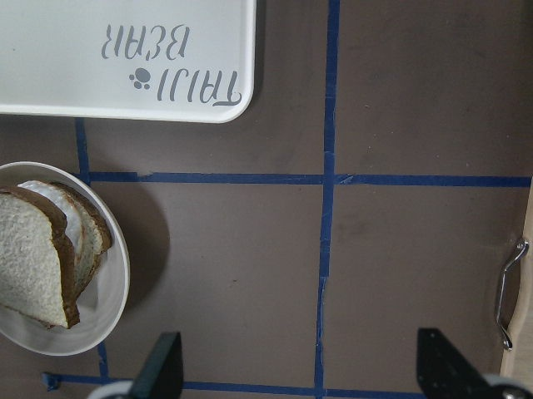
**Question:** Approach-axis distance from fingertips to the plate at (x=102, y=301), please. A rough figure will do.
**Answer:** In the pointing direction, the distance still to close between the jaws and the plate at (x=102, y=301) is 25 cm.

**Question:** How far left or right of the fingertips is the plate at (x=102, y=301)? A rough figure will do.
**Answer:** The sideways correction needed to align the end effector with the plate at (x=102, y=301) is 19 cm to the left.

